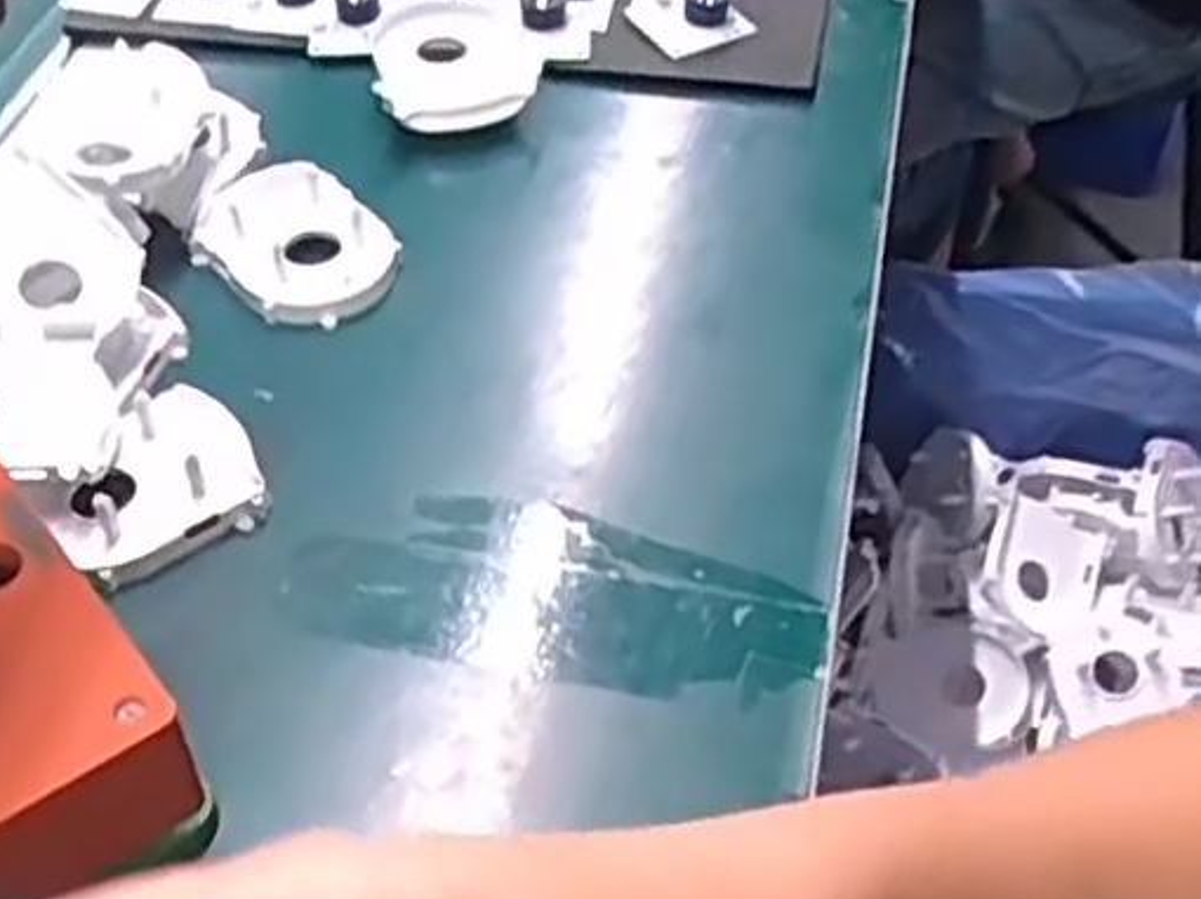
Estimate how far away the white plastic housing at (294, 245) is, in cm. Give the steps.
Edges: (224, 188), (371, 308)
Physical size ≈ 7.6 cm
Size in pixels = √((371 - 224)² + (308 - 188)²) = 190 px
Focal length ≈ 1480 px
Depth = focal length · physical size / size in pixels = 1480 · 7.6 / 190 = 59.2 cm
